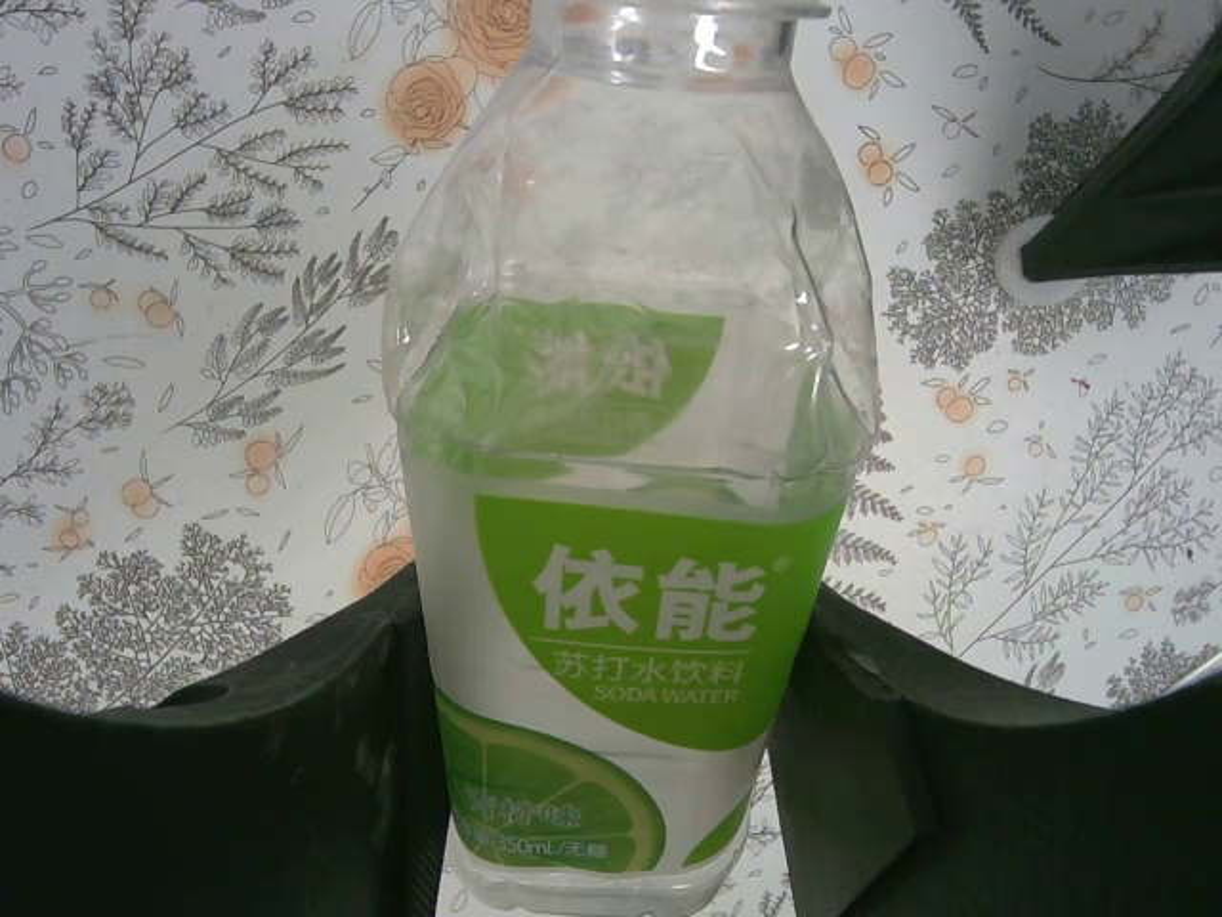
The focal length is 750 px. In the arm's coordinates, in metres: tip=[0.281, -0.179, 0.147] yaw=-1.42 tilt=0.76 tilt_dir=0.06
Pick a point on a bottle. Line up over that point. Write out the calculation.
Bottle: at (631, 677)
Going straight down, the gripper lands at: (610, 554)
Offset right in the picture ≈ -0.001 m
Offset up in the picture ≈ -0.002 m
Picture right, in the arm's axes = (cos(yaw), sin(yaw)) = (cos(-1.42), sin(-1.42)) = (0.150, -0.989)
Picture up, in the arm's axes = (-sin(yaw), cos(yaw)) = (0.989, 0.150)
Move = offset right × picture right + offset up × picture up = -0.001 × (0.150, -0.989) + (-0.002) × (0.989, 0.150) = (-0.002, 0.001) m
Goal = tip + move = (0.281, -0.179) + (-0.002, 0.001) = (0.279, -0.178) m
Length of the move = √((-0.002)² + 0.001²) = 0.002 m
Lined up to begin with (within 0.02 m)? 0.002 < 0.02, so yes
